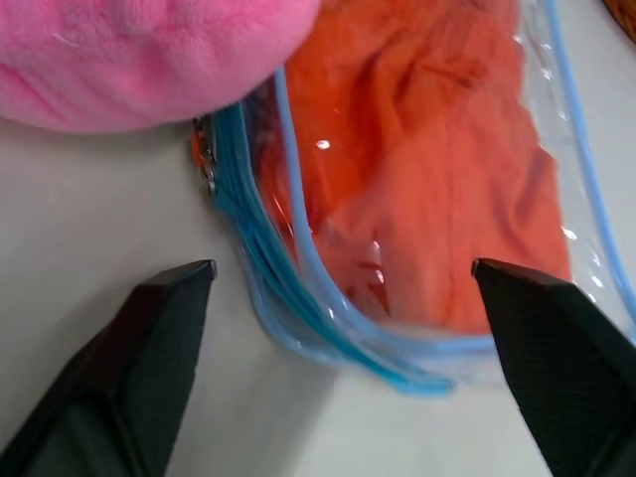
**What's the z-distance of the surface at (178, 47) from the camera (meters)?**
0.075 meters

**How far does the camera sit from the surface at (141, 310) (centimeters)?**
6.8 centimeters

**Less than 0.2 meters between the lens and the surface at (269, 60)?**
Yes

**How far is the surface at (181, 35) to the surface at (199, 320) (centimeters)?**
5.9 centimeters

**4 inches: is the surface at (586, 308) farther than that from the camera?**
No

